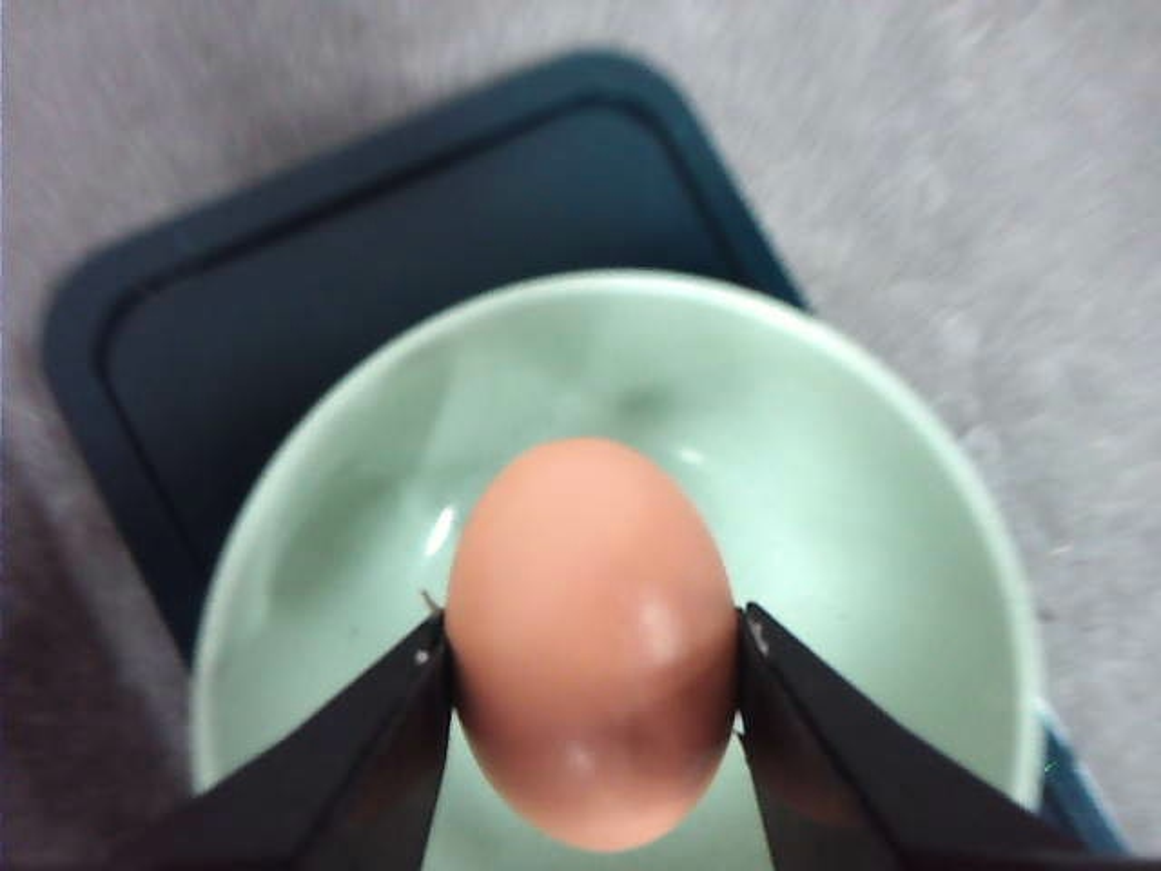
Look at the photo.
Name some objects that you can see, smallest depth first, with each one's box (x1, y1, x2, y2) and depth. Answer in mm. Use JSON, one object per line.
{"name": "light green bowl", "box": [192, 270, 1043, 871], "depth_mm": 169}
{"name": "dark blue tray", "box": [44, 54, 804, 655], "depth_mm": 189}

